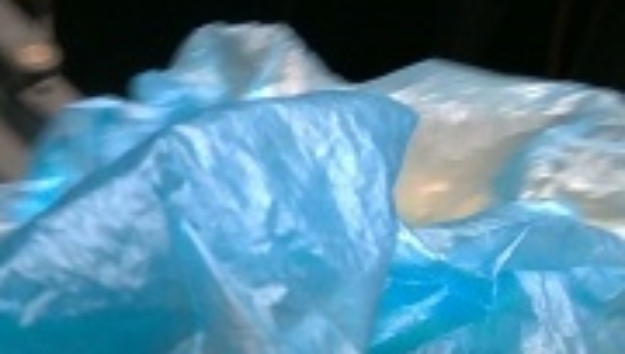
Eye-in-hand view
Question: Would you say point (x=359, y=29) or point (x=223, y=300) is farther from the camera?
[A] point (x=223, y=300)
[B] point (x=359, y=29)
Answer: B

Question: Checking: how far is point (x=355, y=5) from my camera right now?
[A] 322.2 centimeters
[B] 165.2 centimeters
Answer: B

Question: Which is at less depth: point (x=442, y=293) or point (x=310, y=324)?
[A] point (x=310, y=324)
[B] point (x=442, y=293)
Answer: A

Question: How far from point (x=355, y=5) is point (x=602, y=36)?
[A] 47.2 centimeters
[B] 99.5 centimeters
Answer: A

